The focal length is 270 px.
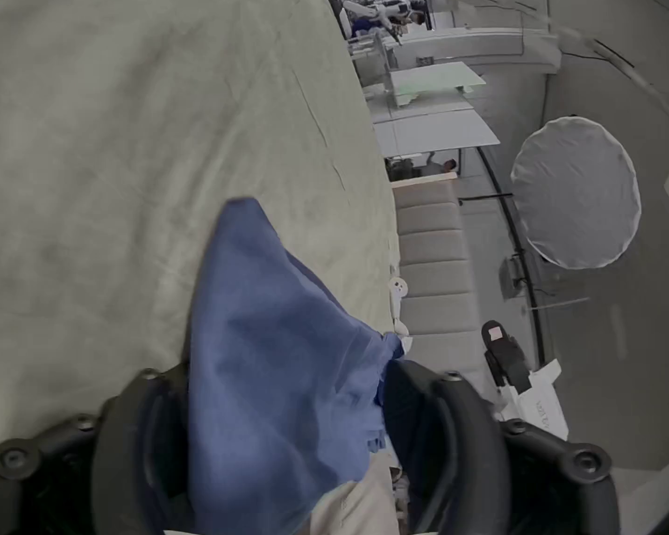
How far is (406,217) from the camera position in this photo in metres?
1.277

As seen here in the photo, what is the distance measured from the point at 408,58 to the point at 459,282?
5.244 metres

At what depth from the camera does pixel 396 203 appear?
1.325m

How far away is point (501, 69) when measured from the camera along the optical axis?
4.077 meters

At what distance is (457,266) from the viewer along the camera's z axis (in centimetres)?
110.8

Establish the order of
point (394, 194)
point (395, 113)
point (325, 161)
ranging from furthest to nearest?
point (395, 113) > point (394, 194) > point (325, 161)

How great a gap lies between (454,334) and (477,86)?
12.989ft

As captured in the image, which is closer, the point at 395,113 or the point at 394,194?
the point at 394,194

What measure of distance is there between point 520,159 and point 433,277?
93.4cm

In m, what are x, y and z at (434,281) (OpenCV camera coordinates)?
(0.434, 0.063, 1.108)

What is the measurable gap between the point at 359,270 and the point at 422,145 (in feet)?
9.309

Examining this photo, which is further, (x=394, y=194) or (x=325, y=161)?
(x=394, y=194)

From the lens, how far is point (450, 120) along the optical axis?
2932 millimetres

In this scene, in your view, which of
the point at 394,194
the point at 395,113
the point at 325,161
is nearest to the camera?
the point at 325,161

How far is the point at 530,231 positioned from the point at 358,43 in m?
4.079

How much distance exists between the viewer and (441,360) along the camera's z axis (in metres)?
0.969

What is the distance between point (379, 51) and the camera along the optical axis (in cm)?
315.8

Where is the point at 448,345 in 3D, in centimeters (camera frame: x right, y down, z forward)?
(45.6, 31.5, 98.4)

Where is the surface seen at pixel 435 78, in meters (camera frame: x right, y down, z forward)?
(1.671, -2.871, 3.285)

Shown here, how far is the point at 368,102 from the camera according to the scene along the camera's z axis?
12.172ft

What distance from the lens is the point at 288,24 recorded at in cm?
23.3

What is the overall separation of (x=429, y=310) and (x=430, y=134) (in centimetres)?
261.7
